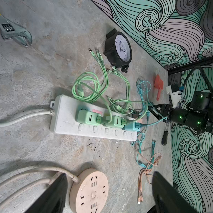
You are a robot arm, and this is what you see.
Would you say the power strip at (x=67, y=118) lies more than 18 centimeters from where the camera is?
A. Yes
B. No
A
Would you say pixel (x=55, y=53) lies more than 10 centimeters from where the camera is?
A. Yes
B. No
A
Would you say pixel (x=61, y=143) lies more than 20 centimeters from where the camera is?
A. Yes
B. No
A
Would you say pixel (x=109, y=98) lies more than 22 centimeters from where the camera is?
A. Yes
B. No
A
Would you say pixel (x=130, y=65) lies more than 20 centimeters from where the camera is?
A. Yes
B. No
A
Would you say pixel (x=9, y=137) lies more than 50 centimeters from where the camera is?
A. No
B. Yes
A
